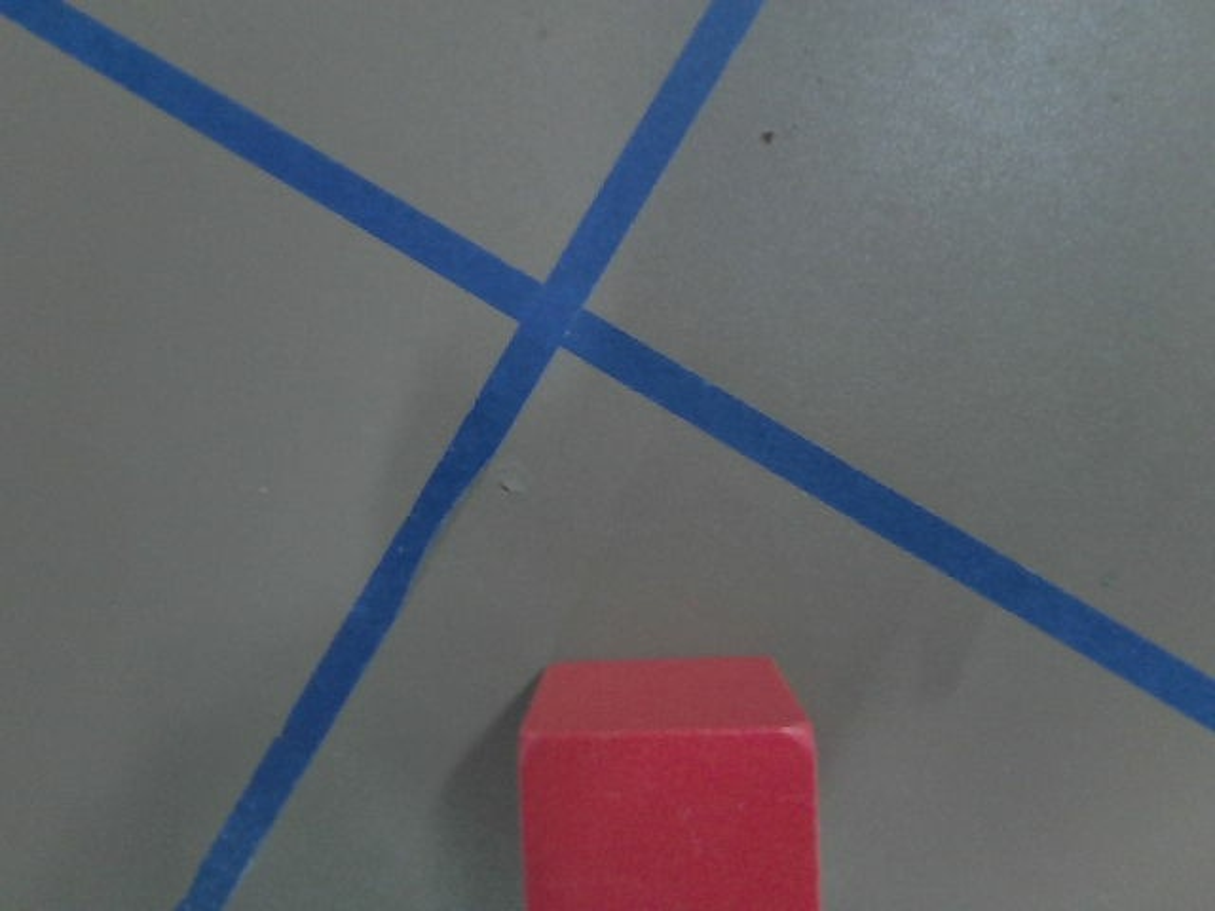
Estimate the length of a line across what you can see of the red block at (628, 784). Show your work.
Real size ≈ 4.9 cm
Opposite edges: (523, 784), (813, 784)
Apparent size = 813 − 523 = 290 px
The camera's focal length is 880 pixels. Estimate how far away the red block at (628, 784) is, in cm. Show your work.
Distance = focal length × real size / apparent size = 880 × 4.9 / 290 = 14.9 cm
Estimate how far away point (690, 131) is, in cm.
19.1
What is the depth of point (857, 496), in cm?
19.3
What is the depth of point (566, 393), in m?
0.196
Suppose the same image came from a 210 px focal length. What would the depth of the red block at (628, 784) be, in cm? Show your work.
Distance = focal length × real size / apparent size = 210 × 4.9 / 290 = 3.5 cm
